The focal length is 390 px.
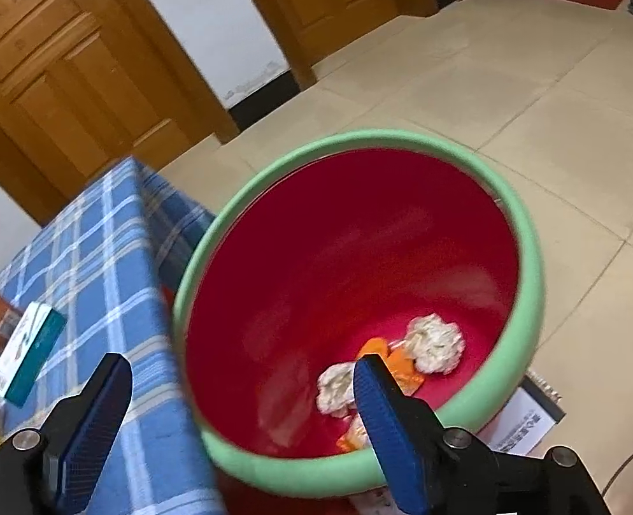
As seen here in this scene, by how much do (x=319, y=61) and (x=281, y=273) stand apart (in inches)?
73.84

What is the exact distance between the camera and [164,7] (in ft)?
4.051

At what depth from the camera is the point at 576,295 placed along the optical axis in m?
0.659

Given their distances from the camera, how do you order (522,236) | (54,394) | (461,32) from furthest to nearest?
(461,32), (54,394), (522,236)

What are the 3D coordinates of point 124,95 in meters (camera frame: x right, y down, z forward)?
(-0.850, -0.750, 1.532)

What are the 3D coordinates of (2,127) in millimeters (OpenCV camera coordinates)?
(-1401, -615, 1299)

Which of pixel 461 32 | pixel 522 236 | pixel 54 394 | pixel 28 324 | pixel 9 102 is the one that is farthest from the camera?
pixel 461 32

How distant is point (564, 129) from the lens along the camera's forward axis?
94.2 centimetres

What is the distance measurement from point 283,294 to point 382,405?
0.882 feet

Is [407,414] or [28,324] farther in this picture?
[28,324]

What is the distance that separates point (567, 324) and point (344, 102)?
1.206 meters

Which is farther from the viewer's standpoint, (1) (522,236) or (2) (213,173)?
(2) (213,173)

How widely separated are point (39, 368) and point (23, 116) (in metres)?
1.706

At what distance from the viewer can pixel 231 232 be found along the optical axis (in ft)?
1.011

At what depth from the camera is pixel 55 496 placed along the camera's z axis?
0.051 m

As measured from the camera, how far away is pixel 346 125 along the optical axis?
138.2 cm

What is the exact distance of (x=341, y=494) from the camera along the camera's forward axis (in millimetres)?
143

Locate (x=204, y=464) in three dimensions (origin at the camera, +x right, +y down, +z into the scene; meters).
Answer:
(-0.050, 0.099, 0.163)

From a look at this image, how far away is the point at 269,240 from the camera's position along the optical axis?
0.327m

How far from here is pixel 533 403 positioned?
0.334m

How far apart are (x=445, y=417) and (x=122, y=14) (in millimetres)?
1843

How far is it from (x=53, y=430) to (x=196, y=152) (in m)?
1.849

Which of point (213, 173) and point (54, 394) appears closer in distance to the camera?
point (54, 394)
